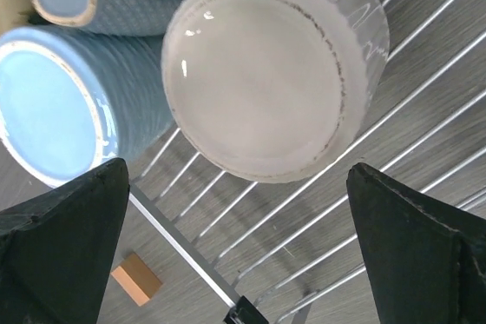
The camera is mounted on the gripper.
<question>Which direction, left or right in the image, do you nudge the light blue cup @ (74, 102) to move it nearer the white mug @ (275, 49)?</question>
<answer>Right</answer>
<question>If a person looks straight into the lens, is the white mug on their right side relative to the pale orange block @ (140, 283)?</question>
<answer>No</answer>
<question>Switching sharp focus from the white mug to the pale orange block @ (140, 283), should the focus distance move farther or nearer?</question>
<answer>Farther</answer>
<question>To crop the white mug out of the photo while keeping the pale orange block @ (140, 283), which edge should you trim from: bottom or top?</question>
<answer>Top</answer>
